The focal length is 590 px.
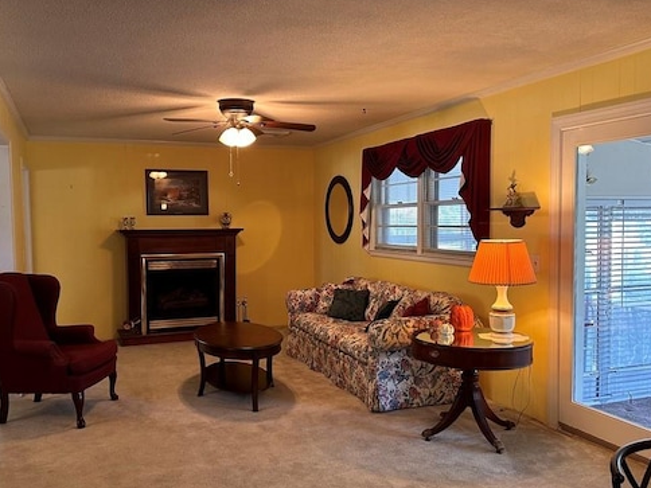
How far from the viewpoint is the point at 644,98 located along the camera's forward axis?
339 cm

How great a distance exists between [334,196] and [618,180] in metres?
3.90

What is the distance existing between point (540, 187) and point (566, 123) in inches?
18.1

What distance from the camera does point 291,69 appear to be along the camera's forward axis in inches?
151

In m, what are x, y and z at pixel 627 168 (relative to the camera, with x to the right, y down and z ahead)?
(1.80, -0.45, 3.63)

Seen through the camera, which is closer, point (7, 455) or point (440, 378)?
point (7, 455)

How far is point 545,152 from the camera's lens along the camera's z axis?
4.06m

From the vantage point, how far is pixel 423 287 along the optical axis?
17.8 feet

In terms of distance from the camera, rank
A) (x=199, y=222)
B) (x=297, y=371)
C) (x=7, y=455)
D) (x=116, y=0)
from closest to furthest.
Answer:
(x=116, y=0)
(x=7, y=455)
(x=297, y=371)
(x=199, y=222)

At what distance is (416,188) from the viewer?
224 inches

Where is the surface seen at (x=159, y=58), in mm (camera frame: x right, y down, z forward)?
(-985, -1098, 3508)

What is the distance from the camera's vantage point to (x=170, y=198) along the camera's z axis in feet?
23.4

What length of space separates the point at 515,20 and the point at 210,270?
4.91m

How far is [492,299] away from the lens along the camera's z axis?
14.7 ft

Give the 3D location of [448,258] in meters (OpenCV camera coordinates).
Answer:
(1.03, 0.13, 5.05)

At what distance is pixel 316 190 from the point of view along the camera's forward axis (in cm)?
774

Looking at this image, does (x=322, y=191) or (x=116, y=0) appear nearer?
(x=116, y=0)

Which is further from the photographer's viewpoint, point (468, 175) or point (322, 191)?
point (322, 191)

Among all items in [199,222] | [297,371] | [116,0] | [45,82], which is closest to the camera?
[116,0]

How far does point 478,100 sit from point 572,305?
1772 mm

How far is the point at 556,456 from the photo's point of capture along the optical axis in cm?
351

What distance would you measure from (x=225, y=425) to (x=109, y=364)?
1.05 m

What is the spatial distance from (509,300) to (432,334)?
76 centimetres
